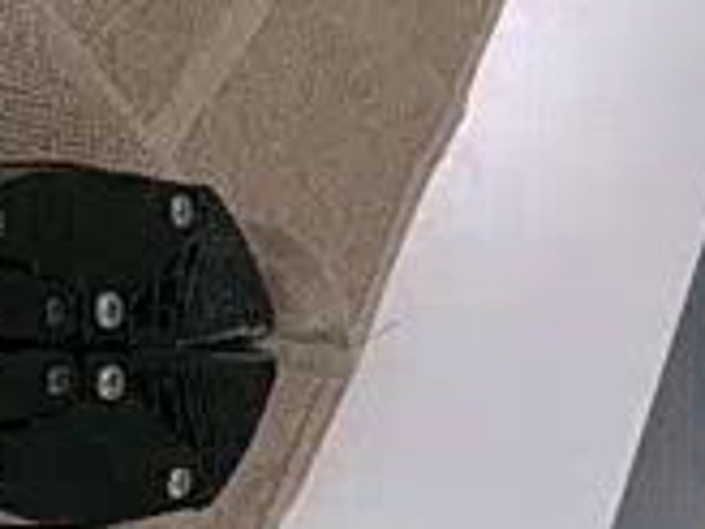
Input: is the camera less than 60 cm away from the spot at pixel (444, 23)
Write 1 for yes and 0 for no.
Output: 1
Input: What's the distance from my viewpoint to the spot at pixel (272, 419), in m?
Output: 0.316 m
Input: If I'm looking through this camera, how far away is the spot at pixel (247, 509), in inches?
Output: 12.2 in
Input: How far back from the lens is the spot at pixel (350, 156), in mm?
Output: 345 mm
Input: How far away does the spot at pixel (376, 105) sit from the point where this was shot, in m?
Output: 0.352 m
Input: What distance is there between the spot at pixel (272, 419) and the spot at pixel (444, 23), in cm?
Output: 16.8 cm
